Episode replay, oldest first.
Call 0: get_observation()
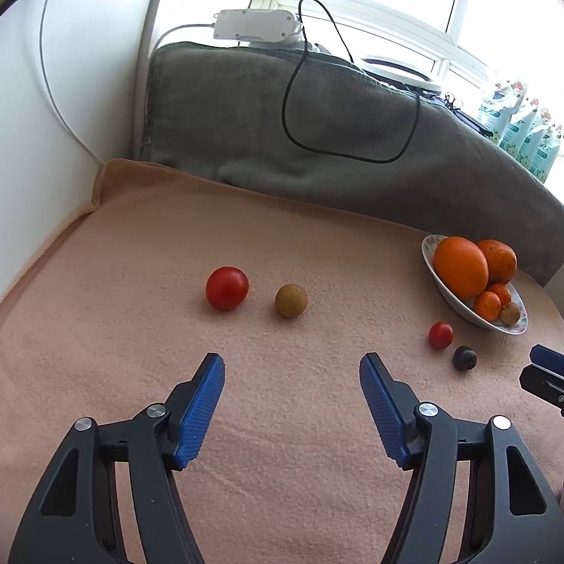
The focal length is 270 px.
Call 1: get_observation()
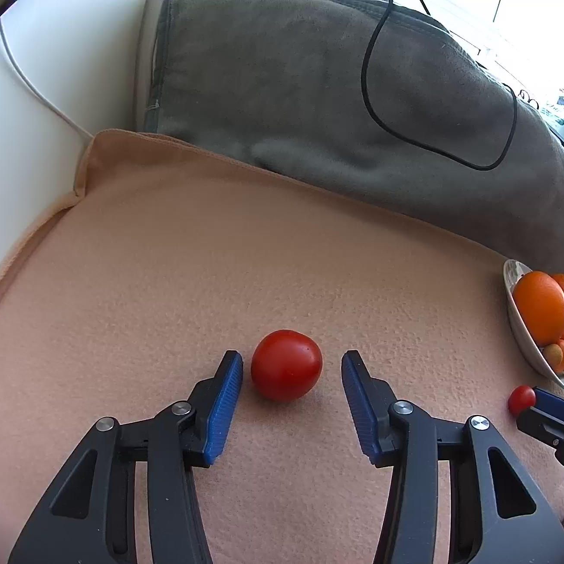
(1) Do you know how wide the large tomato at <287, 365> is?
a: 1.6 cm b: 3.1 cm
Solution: b
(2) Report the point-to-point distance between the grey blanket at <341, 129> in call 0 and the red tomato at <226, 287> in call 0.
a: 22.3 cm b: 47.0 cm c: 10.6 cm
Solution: a
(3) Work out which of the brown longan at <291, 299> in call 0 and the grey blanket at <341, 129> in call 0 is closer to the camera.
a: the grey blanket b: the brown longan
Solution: b
